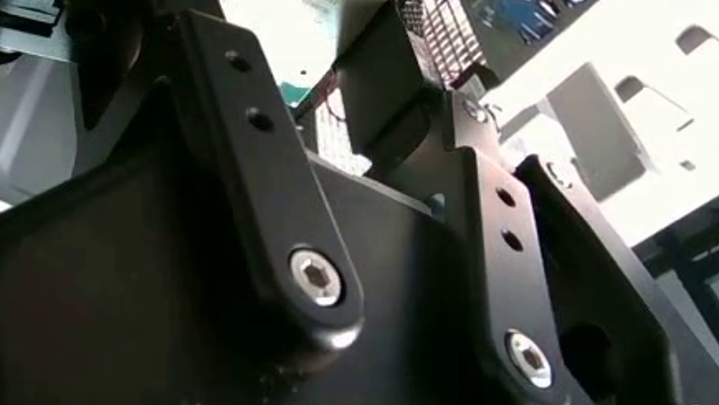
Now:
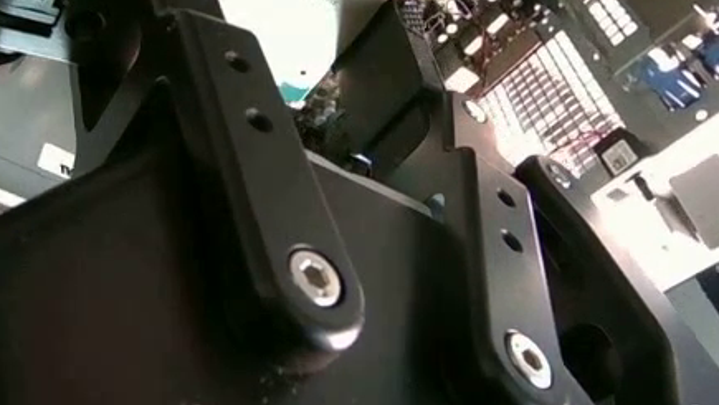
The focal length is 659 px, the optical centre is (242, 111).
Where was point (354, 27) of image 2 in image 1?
moved
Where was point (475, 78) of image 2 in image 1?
hidden
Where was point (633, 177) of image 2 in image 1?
hidden
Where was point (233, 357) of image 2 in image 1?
on the gripper
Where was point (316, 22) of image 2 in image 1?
moved
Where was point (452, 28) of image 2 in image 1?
out of view
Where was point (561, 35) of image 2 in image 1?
out of view
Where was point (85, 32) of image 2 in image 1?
on the gripper
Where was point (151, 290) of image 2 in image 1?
on the gripper
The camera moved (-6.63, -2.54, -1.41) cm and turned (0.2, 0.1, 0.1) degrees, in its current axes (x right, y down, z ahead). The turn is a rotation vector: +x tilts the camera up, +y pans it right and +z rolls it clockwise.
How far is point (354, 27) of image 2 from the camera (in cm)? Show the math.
Same point in image 1: it moved, so can't triangulate
Depth by eye ≈ 15.4 cm
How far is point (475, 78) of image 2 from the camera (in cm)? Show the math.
Same point in image 1: hidden, so can't triangulate
Depth by eye ≈ 37.5 cm
